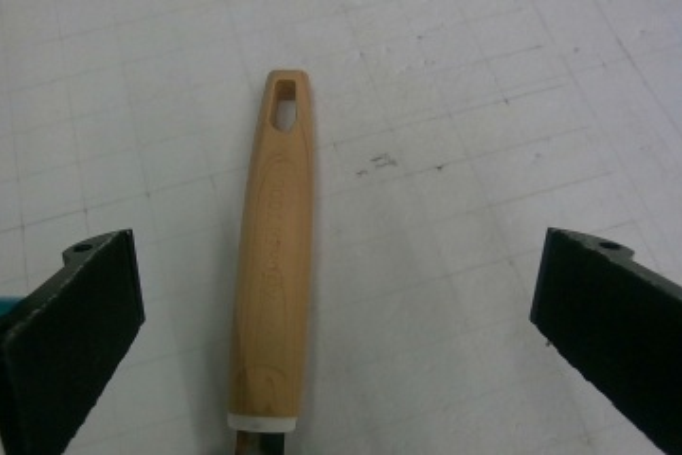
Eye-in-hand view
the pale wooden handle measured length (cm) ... 11.6
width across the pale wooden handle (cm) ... 2.2
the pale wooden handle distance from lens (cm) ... 11.7
